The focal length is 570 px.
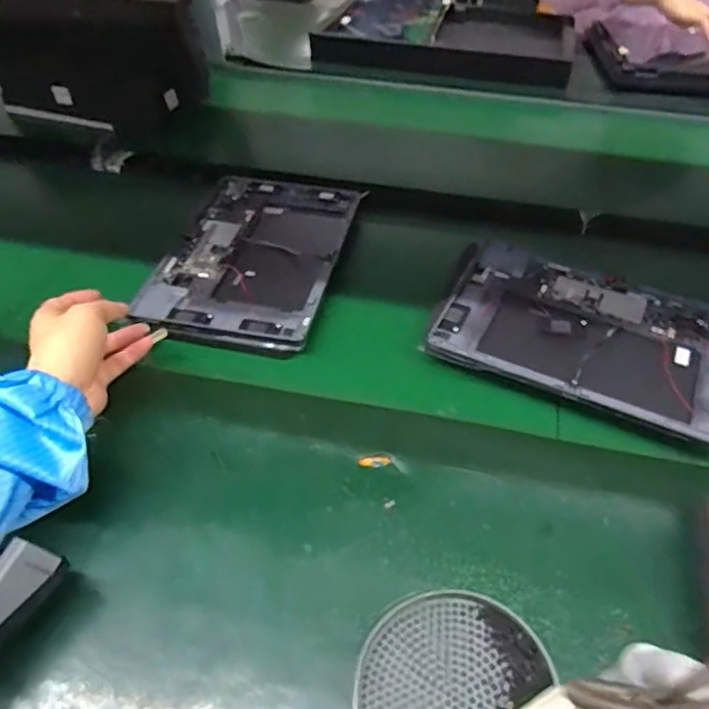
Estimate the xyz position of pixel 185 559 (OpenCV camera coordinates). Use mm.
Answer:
(-113, 138, 386)

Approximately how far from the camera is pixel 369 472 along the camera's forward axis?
43.0 cm

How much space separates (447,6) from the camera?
42.77 inches

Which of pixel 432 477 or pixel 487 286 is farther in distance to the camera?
pixel 487 286

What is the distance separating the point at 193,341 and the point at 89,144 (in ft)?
1.447

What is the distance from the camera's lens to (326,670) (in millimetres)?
332

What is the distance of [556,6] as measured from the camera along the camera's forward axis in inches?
39.69

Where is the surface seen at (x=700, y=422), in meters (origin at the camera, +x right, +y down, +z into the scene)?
(0.268, 0.053, 0.427)

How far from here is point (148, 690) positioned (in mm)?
332

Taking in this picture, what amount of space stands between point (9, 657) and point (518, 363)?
405 millimetres

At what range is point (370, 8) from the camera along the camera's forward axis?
3.532ft

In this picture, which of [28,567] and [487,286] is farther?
[487,286]

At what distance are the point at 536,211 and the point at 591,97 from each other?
39.9 cm

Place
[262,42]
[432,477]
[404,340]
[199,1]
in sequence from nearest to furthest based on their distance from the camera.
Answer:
[432,477] → [404,340] → [199,1] → [262,42]

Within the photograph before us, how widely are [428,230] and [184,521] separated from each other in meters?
0.429

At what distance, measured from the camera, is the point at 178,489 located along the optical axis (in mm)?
423

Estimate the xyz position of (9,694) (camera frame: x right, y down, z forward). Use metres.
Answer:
(-0.194, 0.193, 0.328)

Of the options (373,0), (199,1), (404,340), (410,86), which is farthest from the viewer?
(373,0)

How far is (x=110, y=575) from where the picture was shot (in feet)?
1.242

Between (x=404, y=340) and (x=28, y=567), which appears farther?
(x=404, y=340)

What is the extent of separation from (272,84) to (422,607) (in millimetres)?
851

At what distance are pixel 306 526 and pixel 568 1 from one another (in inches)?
40.49

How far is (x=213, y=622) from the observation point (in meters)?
0.355
